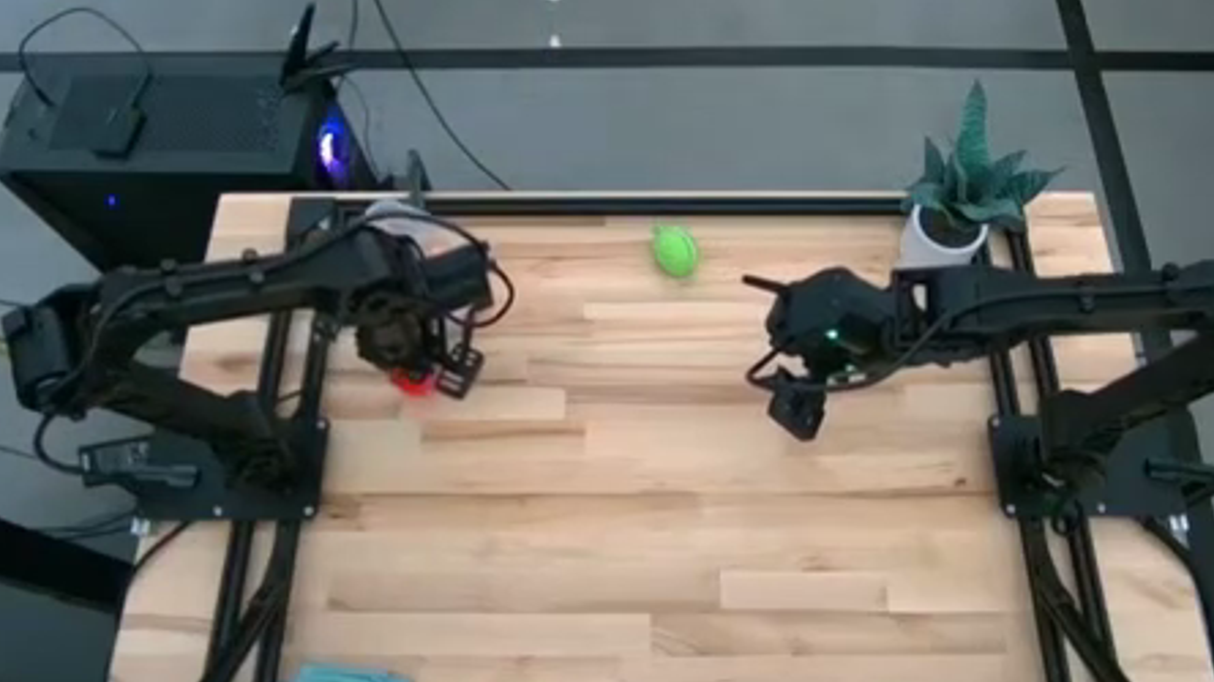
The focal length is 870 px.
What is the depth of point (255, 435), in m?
0.89
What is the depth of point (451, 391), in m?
0.91
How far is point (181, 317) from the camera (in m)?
0.69
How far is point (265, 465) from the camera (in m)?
0.92
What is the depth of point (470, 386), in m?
0.91
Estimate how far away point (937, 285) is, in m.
0.73
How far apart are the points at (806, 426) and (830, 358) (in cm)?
6.9
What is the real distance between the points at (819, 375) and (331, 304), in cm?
45.9
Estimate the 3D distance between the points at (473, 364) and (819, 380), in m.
0.36
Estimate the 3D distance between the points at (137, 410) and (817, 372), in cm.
62.8
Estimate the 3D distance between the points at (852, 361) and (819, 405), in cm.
5.9
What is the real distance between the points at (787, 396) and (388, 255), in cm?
38.9
